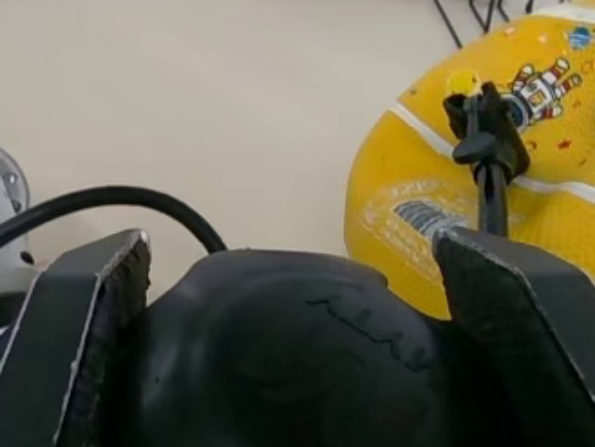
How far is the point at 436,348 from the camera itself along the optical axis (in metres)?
0.08

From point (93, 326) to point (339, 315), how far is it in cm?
2.5

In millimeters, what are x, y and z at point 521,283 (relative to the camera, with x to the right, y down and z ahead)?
(23, 6, 75)

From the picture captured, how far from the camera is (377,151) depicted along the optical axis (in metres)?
0.27

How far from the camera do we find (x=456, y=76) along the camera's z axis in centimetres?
26.1

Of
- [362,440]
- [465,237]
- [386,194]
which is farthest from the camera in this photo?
[386,194]

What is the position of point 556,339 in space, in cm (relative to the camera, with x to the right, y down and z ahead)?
(2.4, 1.1, 6.8)

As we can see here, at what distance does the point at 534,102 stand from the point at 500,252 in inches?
6.60

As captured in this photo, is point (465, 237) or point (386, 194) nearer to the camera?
point (465, 237)

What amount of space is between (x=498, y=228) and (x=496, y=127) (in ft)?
0.12

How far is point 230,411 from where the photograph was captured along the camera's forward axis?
0.07 m

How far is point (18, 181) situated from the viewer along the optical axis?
0.24 metres

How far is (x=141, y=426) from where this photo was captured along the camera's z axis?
0.07m

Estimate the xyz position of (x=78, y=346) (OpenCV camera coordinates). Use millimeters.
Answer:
(-21, 12, 65)

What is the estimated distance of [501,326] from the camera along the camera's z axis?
3.08 inches

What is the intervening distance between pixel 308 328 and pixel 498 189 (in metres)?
0.14

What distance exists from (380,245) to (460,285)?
0.471ft

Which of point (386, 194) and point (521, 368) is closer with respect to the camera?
point (521, 368)

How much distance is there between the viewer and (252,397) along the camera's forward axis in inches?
2.65

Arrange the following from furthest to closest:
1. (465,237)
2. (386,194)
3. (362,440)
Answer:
(386,194)
(465,237)
(362,440)

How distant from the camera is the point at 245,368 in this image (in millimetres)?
69

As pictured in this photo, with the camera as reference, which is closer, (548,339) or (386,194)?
(548,339)
